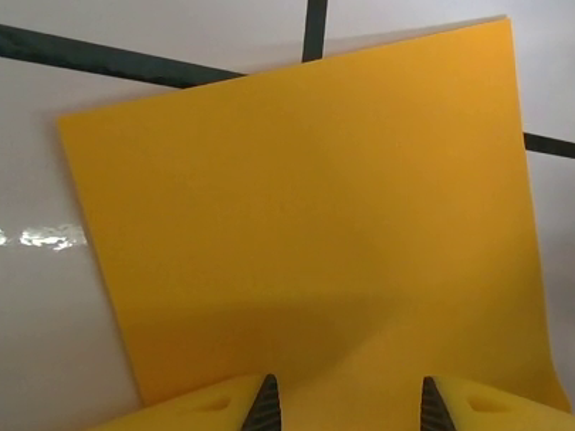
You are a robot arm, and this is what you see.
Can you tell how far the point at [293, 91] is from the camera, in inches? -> about 4 inches
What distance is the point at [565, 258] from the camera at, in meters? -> about 0.14 meters
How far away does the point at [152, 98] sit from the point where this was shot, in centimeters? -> about 8 centimeters
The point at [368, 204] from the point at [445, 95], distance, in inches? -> about 1 inch
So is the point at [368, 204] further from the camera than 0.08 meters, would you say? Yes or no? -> yes
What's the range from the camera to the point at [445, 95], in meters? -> about 0.11 meters
